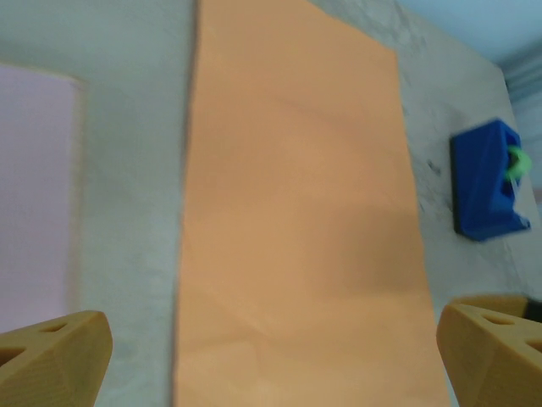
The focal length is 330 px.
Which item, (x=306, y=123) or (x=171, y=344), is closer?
(x=171, y=344)

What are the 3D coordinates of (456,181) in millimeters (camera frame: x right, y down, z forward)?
(268, -29, 464)

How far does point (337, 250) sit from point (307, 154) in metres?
0.10

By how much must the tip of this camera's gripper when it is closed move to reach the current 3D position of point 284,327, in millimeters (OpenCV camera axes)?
(12, 67, 170)

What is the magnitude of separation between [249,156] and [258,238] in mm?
71

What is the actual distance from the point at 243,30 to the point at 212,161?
0.14 metres

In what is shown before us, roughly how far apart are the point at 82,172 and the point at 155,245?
0.07 m

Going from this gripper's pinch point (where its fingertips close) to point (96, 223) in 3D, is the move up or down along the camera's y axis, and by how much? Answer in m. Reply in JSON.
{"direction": "up", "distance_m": 0.020}

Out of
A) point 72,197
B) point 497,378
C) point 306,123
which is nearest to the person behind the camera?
point 497,378

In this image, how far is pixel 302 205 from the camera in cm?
30.5

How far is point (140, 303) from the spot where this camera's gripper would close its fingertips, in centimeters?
14.8

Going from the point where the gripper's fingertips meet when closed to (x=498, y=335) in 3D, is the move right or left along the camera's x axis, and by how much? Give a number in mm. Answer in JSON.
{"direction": "right", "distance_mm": 49}

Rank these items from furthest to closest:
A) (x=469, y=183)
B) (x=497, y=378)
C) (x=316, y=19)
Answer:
(x=469, y=183) → (x=316, y=19) → (x=497, y=378)

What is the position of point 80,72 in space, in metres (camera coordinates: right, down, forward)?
(-0.130, -0.089, 0.226)

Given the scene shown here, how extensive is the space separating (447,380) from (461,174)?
0.852 feet

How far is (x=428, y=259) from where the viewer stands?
1.277 ft

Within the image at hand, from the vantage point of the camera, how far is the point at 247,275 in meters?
0.26

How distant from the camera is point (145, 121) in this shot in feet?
0.80

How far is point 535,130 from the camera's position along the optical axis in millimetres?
683

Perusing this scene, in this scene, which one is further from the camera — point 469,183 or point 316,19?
point 469,183

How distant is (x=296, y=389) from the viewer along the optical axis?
10.11 inches

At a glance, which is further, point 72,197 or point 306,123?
point 306,123

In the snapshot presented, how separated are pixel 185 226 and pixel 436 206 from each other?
0.33 metres

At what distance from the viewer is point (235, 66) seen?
30.1 centimetres

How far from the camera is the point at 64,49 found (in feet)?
0.73

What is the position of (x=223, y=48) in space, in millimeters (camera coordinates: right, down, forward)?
(-40, -138, 298)

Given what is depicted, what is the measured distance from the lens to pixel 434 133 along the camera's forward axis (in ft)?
1.53
